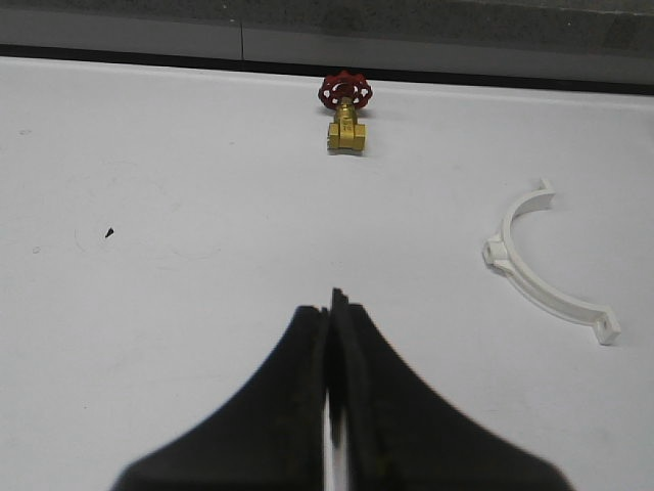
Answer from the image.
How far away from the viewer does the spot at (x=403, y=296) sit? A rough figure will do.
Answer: Roughly 0.37 meters
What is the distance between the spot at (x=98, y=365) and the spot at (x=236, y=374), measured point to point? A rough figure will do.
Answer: Roughly 0.09 meters
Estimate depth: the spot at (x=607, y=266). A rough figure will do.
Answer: Roughly 0.40 meters
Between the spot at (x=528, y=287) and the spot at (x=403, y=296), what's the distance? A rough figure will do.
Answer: Roughly 0.09 meters
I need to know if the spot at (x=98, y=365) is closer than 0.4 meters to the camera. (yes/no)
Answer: Yes
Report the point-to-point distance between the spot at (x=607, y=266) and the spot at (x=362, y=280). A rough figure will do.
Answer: Roughly 0.20 meters
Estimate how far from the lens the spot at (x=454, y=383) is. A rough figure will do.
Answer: Roughly 0.33 meters
